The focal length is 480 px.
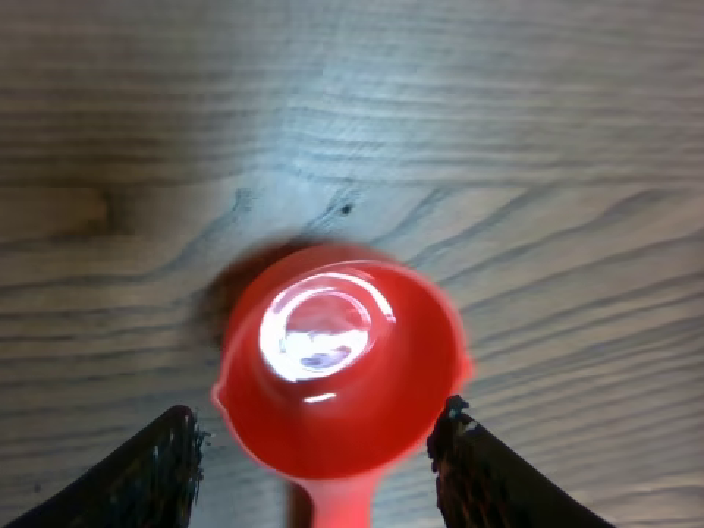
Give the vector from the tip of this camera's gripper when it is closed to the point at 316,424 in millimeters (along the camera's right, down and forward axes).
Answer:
(-4, 14, 46)

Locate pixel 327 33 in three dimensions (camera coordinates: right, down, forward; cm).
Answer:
(-0.7, -6.5, 13.4)

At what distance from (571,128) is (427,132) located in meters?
0.051

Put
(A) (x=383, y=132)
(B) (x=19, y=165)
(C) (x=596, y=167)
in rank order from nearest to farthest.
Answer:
(B) (x=19, y=165), (A) (x=383, y=132), (C) (x=596, y=167)

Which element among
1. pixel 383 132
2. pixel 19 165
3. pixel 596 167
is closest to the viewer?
pixel 19 165

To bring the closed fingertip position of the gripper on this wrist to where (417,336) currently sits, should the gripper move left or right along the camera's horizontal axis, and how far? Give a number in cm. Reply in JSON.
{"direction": "right", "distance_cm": 2.5}

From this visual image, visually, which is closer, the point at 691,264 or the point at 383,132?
the point at 383,132

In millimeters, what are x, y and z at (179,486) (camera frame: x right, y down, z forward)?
(-32, 41, 85)

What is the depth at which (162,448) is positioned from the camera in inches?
2.97

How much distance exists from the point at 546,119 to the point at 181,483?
0.147 m

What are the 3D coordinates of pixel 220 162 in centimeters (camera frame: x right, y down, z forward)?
(-3.7, -2.9, 13.2)

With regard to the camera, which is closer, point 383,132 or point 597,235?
point 383,132

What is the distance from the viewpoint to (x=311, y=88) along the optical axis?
13.6cm

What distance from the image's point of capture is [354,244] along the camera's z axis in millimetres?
148

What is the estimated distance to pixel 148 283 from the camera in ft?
0.437

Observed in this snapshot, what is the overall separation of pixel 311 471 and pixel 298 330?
39mm

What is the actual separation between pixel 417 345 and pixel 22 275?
111 mm

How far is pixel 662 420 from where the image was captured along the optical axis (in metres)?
0.197

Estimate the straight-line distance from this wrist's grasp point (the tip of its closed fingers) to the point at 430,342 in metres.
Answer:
0.052

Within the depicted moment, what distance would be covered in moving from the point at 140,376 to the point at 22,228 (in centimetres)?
5.2

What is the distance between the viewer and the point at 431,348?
13.6 cm

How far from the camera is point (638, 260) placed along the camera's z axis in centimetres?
17.9

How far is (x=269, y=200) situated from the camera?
138 mm

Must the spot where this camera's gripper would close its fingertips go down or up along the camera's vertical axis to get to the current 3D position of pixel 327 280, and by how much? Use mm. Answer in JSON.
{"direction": "up", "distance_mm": 29}

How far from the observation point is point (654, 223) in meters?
0.177

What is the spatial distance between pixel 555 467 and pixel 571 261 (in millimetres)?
81
